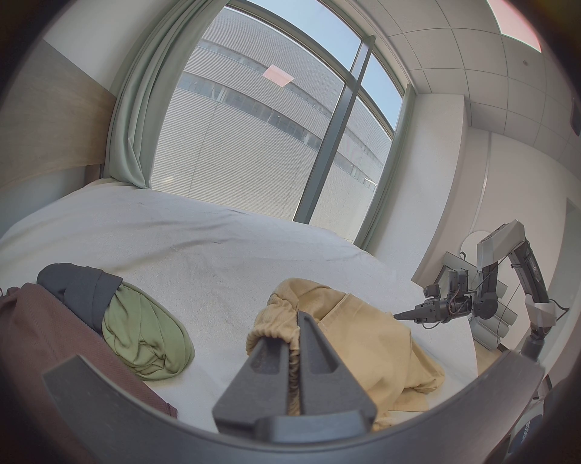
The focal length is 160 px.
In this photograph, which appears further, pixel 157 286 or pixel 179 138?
pixel 179 138

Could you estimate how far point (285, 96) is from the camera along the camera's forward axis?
104.0cm

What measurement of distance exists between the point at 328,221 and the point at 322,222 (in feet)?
0.32

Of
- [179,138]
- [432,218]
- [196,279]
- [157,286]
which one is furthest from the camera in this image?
[432,218]

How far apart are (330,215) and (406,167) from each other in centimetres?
127.1

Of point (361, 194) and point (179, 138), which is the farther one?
point (361, 194)

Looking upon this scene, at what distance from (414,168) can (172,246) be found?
2445 mm

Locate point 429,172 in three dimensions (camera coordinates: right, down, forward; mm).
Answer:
(1731, -753, 1469)

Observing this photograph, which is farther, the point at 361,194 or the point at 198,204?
the point at 361,194

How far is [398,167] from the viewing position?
1.76 meters

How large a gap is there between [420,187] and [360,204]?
2.679 ft

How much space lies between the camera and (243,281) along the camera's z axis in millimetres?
353

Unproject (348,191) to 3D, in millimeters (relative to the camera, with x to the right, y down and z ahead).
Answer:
(678, -469, 1718)

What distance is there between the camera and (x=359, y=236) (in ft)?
6.36

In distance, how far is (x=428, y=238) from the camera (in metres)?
1.46

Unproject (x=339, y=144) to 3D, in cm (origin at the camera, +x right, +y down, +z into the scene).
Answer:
(46.8, -83.8, 133.0)

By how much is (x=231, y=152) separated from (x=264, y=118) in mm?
382

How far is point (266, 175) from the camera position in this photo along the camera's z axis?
1252 millimetres

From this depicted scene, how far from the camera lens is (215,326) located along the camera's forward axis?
8.43 inches

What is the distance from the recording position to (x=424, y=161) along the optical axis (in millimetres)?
1504

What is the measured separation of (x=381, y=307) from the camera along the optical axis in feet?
1.46

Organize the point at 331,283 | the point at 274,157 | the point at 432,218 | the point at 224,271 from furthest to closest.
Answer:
the point at 432,218
the point at 274,157
the point at 331,283
the point at 224,271

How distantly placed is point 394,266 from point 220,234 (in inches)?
78.51
